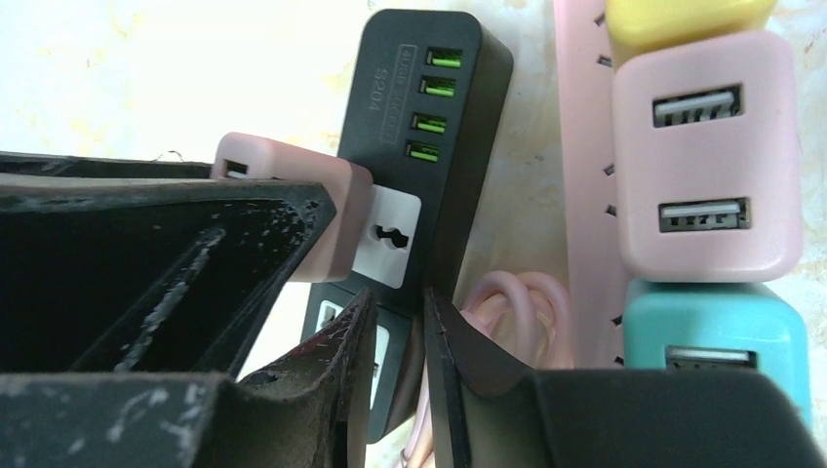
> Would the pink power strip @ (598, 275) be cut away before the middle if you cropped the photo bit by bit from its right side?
yes
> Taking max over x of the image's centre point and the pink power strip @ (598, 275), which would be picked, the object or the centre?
the object
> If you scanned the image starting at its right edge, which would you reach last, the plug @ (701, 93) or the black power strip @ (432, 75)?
the black power strip
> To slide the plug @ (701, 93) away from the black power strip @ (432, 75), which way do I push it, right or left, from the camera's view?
right
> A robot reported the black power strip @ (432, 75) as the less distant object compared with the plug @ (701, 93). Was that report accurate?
no
